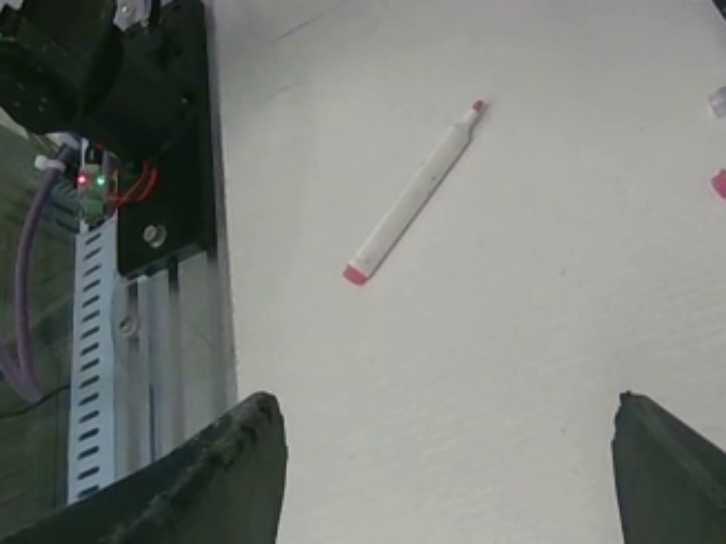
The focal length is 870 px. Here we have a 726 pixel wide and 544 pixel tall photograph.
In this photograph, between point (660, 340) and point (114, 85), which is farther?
point (114, 85)

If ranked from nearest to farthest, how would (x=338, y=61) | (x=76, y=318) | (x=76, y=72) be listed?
(x=76, y=72)
(x=338, y=61)
(x=76, y=318)

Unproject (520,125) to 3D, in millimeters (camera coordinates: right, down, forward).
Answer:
(78, -72, 421)

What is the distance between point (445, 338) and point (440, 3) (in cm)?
19.7

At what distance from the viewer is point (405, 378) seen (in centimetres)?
40.5

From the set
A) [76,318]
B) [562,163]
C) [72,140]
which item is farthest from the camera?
[72,140]

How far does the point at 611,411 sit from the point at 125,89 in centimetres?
33.2

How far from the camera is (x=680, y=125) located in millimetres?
373

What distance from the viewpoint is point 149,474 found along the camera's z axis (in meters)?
0.108

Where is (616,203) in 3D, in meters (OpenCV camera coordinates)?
(0.113, -0.031, 0.377)

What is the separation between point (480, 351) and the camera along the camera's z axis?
388 millimetres

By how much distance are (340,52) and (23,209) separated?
0.283 m

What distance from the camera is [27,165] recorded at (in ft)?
2.199

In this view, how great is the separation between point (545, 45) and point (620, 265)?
0.130 m

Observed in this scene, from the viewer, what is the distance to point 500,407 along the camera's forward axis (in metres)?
0.372

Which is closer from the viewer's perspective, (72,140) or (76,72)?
(76,72)

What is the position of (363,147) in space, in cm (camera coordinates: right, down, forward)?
(0.1, -6.7, 47.4)

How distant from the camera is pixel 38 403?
554 mm

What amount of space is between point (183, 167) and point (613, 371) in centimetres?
30.2

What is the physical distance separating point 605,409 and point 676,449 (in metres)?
0.246

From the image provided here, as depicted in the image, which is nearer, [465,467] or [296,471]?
[465,467]

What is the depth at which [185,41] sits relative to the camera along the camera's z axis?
583 millimetres

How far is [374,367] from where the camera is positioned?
0.417 metres
